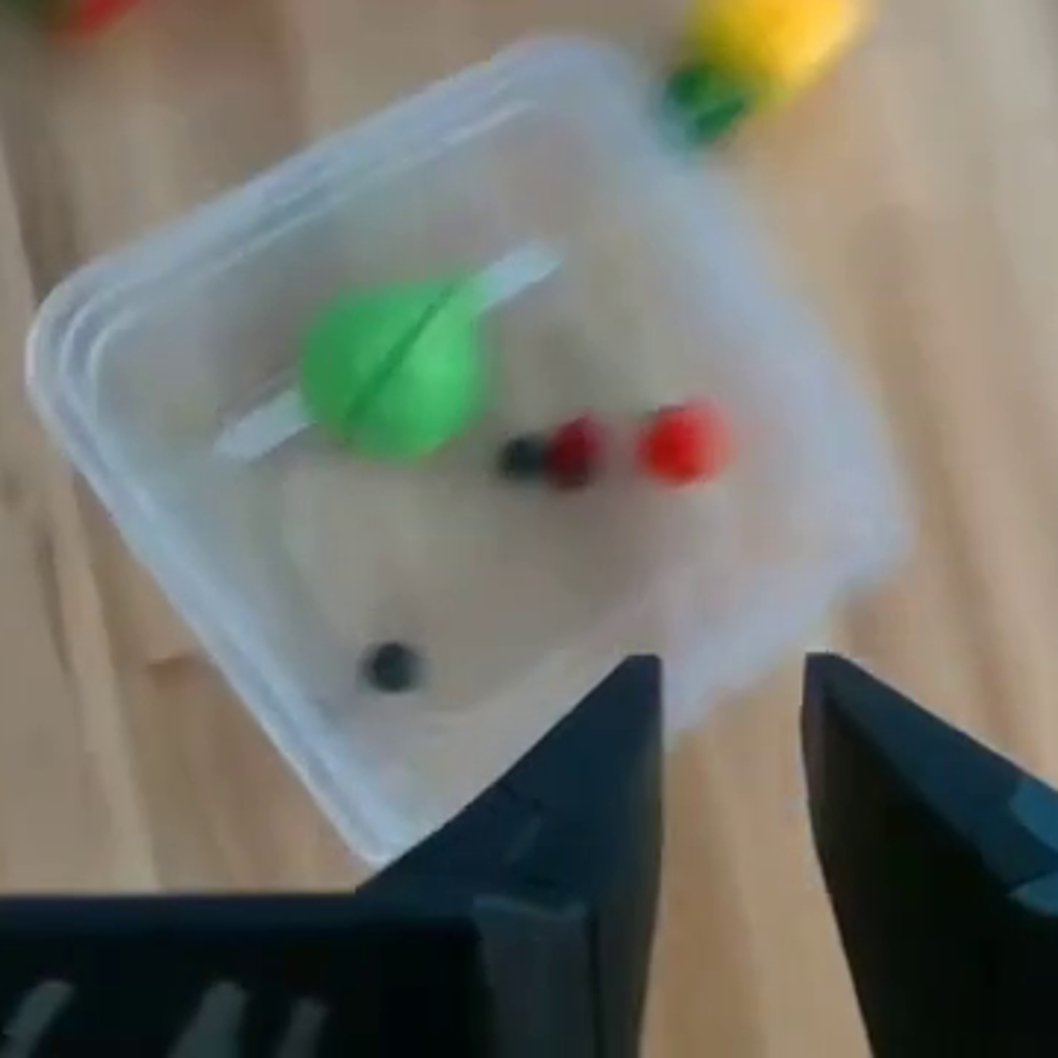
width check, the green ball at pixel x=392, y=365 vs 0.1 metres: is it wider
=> No.
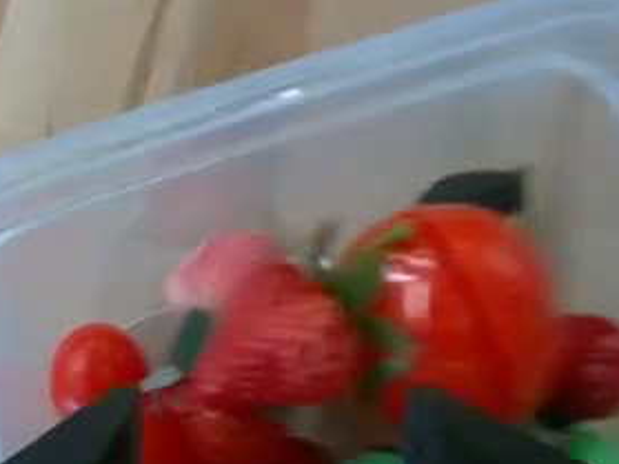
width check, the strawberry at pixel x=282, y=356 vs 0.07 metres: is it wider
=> No.
